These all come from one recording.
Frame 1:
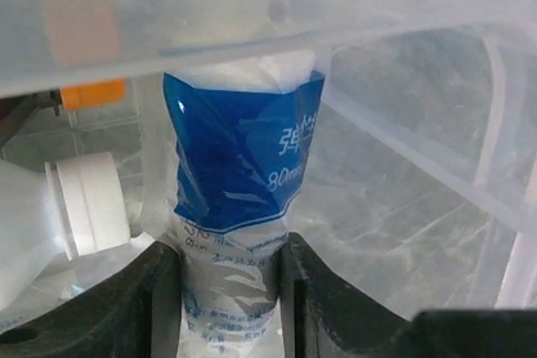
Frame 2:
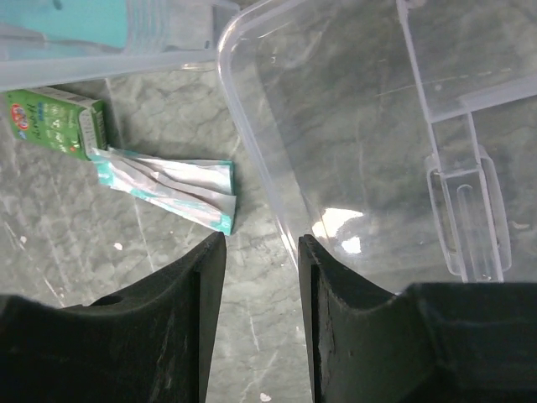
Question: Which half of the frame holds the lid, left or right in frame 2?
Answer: Right

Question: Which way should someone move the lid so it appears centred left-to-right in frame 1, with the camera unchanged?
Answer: Right

